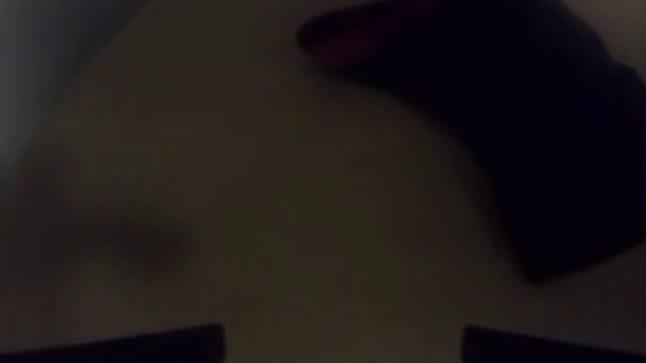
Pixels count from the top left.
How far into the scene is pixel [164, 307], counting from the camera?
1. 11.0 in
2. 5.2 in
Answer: 1.
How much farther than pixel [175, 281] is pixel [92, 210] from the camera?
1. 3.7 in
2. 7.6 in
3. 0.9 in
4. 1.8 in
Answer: 4.
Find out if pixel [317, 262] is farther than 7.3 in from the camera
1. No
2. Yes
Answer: 2.
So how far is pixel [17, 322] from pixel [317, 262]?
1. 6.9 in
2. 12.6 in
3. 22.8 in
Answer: 2.
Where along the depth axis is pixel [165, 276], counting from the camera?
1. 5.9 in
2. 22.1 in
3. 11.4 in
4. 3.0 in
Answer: 3.
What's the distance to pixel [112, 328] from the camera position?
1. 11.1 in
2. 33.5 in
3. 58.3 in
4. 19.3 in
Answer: 1.
